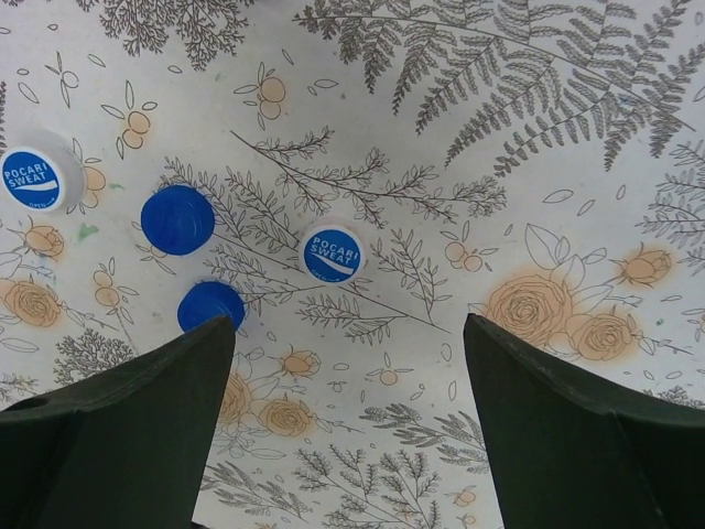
For the quickest grab of the blue cap @ (x=177, y=214), should the gripper parked at the left or right edge of the picture be used? Answer in JSON. -> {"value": "left"}
Seen from the camera, is the motion right or left when the hand shifts sideways from where the white cap @ (x=42, y=173) is to where the blue cap @ (x=177, y=214) is? Answer in JSON. -> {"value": "right"}
